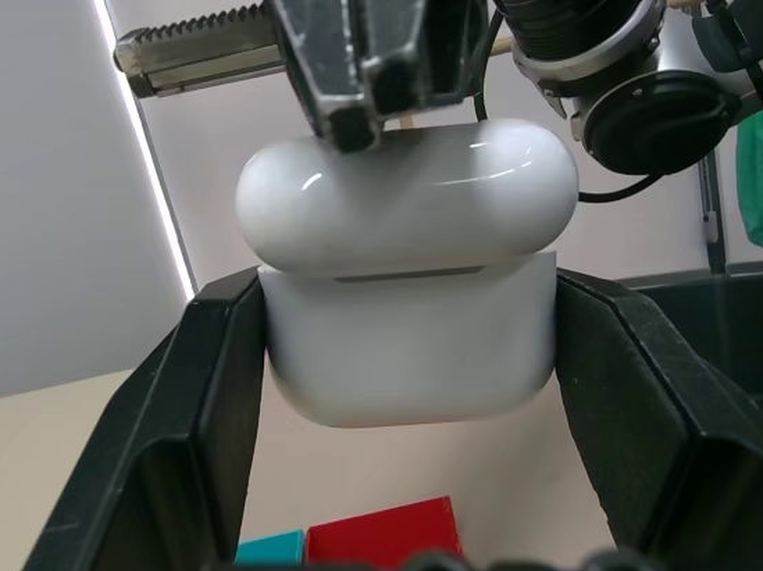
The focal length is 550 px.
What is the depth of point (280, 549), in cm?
27.6
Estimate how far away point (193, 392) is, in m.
0.06
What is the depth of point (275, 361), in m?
0.10
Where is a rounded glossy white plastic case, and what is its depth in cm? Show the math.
Pixel: (410, 284)
Opposite edges: (265, 289), (554, 263)
Size in pixels = sqrt((554 - 265)**2 + (289 - 263)**2) = 290 px
Real size ~ 4.7 cm
Distance = focal length * real size / size in pixels = 550 * 4.7 / 290 = 8.9 cm
